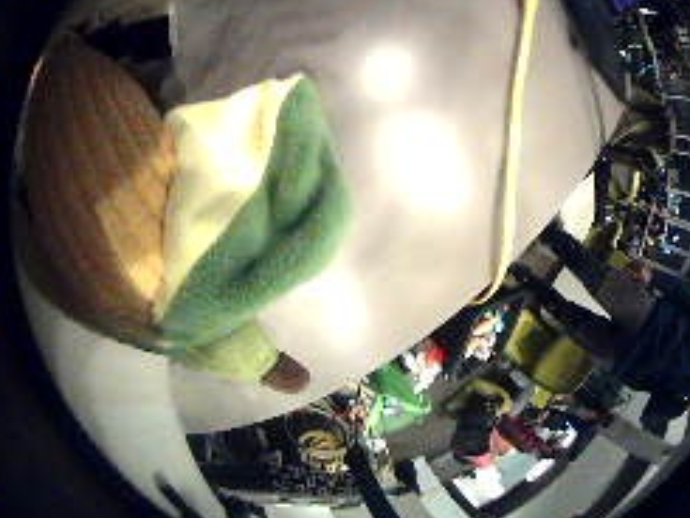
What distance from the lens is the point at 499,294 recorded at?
853mm

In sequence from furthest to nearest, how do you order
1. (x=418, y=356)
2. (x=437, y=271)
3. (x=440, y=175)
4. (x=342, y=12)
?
(x=418, y=356) > (x=437, y=271) > (x=440, y=175) > (x=342, y=12)

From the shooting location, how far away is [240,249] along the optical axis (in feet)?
0.287

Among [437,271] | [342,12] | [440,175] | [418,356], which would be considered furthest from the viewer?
[418,356]

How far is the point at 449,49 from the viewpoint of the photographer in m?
0.068

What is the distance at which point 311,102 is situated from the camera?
6.8 cm

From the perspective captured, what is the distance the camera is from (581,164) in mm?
130

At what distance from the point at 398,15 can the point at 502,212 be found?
0.482 feet

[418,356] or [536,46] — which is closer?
[536,46]

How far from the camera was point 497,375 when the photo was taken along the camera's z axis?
2.083m

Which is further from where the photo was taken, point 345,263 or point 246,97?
point 345,263

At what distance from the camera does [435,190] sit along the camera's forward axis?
10.6cm

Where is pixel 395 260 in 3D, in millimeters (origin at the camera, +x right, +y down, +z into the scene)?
(29, 1, 121)

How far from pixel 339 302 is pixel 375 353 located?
0.058 meters

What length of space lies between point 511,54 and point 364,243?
0.549 feet

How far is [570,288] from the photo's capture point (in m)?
1.350

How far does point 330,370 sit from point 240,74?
7.05 inches

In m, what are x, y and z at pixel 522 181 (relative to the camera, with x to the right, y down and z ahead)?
(0.135, -0.053, 0.118)

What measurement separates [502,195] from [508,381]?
2972 millimetres

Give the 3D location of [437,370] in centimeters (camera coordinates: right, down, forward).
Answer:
(47.7, 65.1, 108.5)

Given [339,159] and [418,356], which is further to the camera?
[418,356]

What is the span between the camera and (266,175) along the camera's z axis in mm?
80
